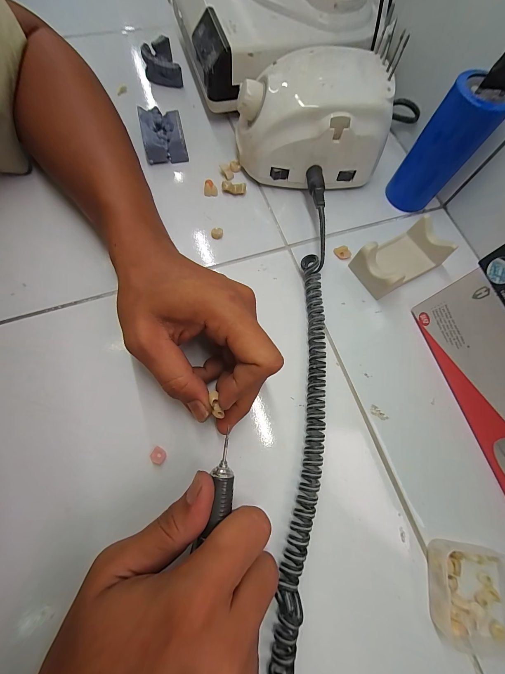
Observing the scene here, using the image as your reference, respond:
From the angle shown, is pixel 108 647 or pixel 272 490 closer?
pixel 108 647

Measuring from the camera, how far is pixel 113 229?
0.188m

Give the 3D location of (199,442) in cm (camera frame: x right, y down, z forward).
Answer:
(-4.2, 8.2, 20.0)

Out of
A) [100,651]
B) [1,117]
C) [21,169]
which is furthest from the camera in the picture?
[21,169]

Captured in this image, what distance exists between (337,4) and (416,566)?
1.613 ft

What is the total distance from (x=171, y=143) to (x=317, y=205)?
171 millimetres

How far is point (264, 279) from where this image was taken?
0.831ft

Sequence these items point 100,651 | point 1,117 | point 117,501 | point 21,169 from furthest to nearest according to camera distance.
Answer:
point 21,169, point 1,117, point 117,501, point 100,651

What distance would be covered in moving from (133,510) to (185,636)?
0.091 m

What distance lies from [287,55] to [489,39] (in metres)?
0.282

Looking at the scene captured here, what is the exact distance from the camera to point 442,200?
287 millimetres

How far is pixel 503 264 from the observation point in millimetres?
148

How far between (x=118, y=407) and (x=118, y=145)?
8.89 inches

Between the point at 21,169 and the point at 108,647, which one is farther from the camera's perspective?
the point at 21,169

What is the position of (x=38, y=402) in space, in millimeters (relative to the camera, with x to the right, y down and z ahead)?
(-172, 53, 205)

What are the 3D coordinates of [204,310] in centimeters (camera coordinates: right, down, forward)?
(-2.9, -1.6, 15.5)

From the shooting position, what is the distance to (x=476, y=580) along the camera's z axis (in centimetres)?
18.6

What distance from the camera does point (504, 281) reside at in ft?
0.491

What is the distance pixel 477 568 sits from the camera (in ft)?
0.615

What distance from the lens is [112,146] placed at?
0.218 m

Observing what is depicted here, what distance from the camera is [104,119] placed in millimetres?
224

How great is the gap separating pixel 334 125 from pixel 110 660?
0.370 meters
